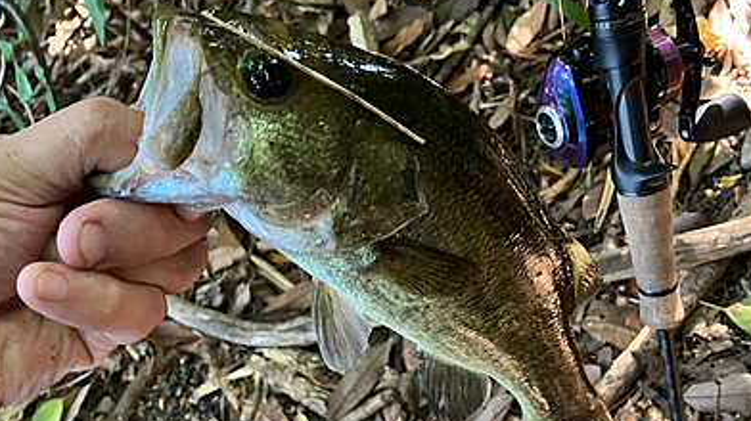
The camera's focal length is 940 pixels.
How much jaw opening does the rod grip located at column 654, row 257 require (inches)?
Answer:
~1.0 inches
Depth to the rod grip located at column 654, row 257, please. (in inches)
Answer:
~23.4 inches
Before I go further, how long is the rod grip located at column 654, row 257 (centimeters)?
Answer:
~8.5 centimeters
